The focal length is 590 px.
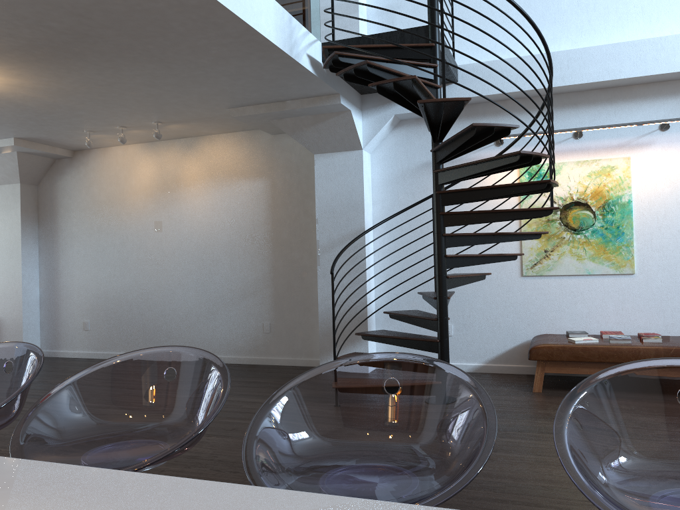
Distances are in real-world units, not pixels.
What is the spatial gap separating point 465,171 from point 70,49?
3309 mm

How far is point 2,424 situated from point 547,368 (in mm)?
4830

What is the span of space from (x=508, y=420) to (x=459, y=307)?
7.13ft

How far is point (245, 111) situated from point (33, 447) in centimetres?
544

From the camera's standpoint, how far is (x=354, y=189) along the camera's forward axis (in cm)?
674

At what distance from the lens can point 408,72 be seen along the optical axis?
511cm

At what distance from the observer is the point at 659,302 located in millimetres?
5931

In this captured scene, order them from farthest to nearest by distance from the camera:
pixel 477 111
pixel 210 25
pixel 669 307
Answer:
pixel 477 111, pixel 669 307, pixel 210 25

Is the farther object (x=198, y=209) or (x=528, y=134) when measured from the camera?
(x=198, y=209)

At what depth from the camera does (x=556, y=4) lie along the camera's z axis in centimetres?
629

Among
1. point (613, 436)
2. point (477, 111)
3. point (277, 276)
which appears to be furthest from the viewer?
point (277, 276)

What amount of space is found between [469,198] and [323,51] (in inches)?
72.6

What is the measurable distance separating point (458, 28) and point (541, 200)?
2161 millimetres

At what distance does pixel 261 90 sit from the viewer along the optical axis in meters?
5.86

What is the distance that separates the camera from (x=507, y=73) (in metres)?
6.17

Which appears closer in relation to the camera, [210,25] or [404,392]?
[404,392]

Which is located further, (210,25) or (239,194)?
(239,194)

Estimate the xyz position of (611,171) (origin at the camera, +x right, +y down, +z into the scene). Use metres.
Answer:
(2.80, -0.86, 6.08)

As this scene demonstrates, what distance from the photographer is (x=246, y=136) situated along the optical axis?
7.57 meters

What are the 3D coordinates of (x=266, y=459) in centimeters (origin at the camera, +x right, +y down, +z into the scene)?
(-15, 43, 123)

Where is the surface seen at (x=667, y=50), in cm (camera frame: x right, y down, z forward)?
(314, -196, 566)

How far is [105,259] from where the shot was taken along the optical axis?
27.4 feet

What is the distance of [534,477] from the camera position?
11.0 ft
